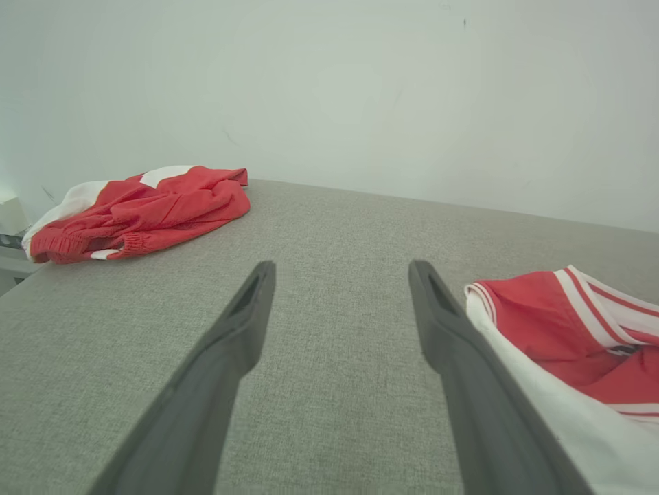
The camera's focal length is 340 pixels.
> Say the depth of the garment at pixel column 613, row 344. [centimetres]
20.4
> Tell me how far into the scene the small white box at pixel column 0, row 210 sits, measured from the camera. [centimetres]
74.3
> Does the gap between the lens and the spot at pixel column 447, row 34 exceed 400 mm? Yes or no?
Yes.
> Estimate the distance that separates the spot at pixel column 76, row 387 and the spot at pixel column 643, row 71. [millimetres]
818
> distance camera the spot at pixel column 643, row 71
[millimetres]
501
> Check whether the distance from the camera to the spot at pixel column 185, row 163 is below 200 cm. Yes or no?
Yes.
